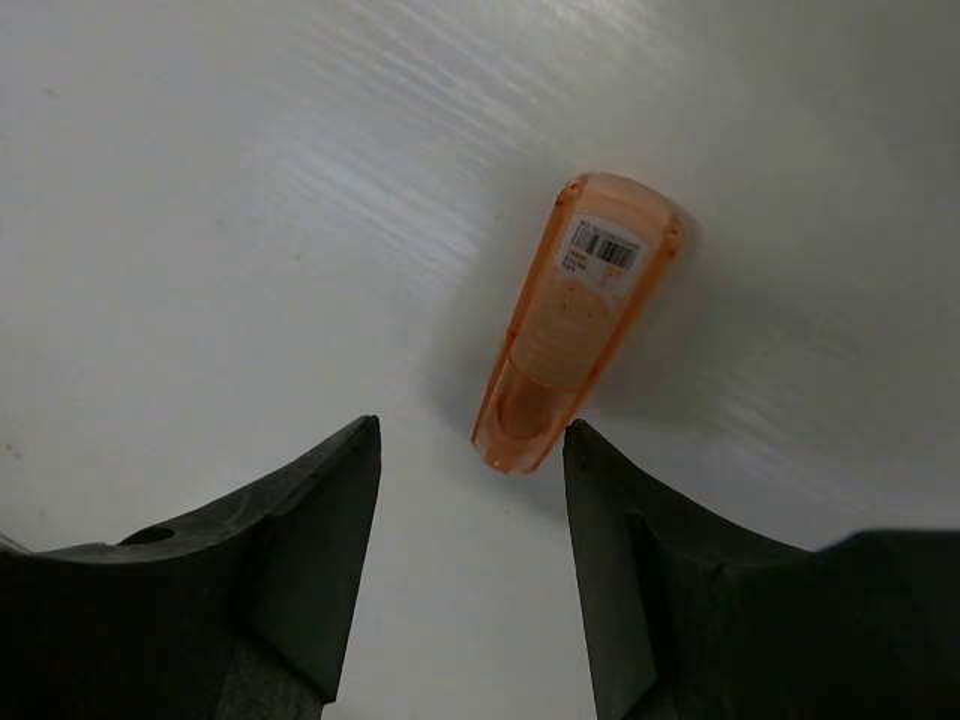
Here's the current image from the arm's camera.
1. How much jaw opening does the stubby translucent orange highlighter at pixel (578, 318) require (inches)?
That'd be about 1.0 inches.
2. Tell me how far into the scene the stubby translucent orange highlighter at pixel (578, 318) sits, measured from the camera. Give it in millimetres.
The stubby translucent orange highlighter at pixel (578, 318) sits about 128 millimetres away.
